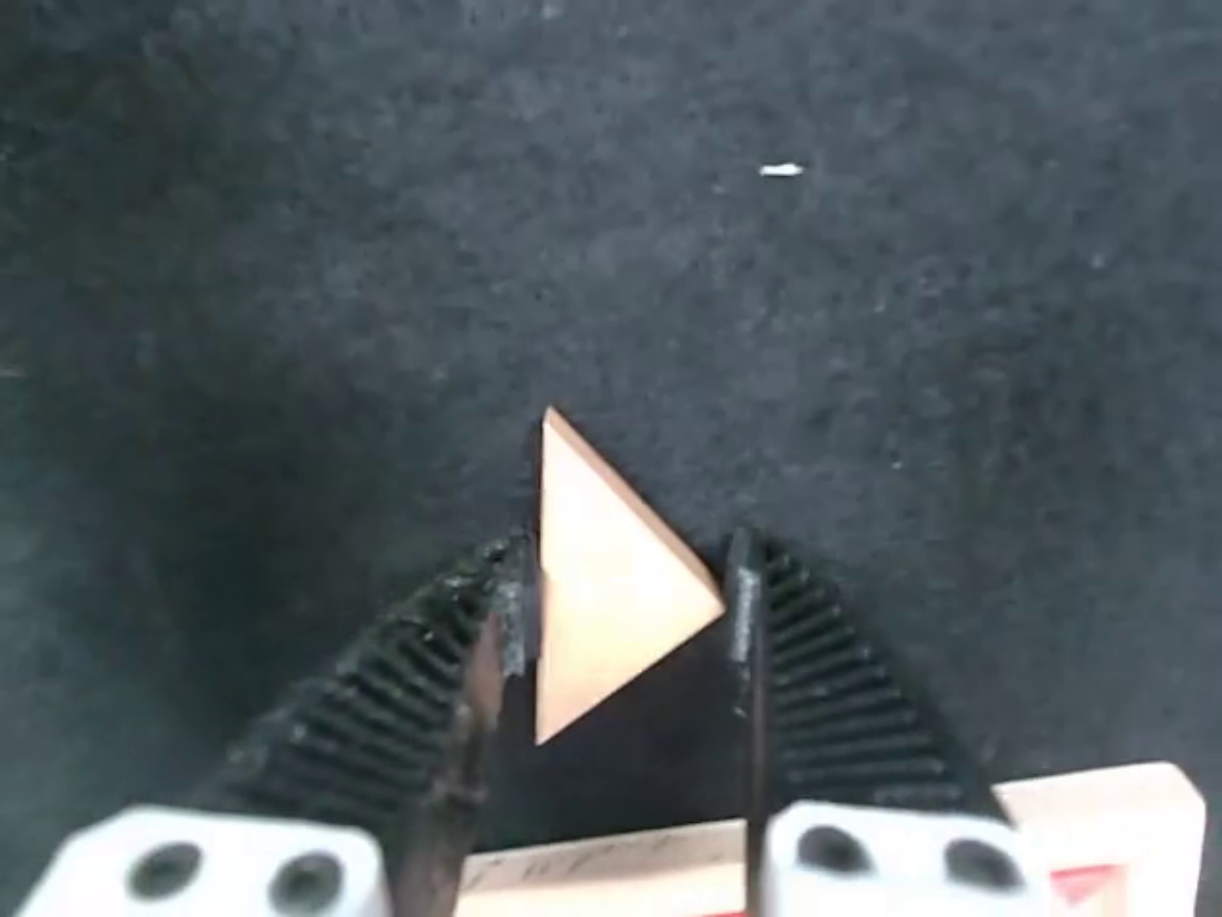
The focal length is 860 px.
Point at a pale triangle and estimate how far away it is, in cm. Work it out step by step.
Pixel: (606, 575)
Edges: (542, 575), (713, 579)
Apparent span = sqrt((713 - 542)**2 + (579 - 575)**2) = 171 px
Real span ~ 2.6 cm
Depth = focal length * real span / apparent span = 860 * 2.6 / 171 = 13.1 cm
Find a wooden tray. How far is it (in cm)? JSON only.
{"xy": [1096, 805], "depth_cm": 14.3}
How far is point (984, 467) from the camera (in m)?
0.13
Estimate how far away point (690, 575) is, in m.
0.13
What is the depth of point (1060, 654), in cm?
13.9
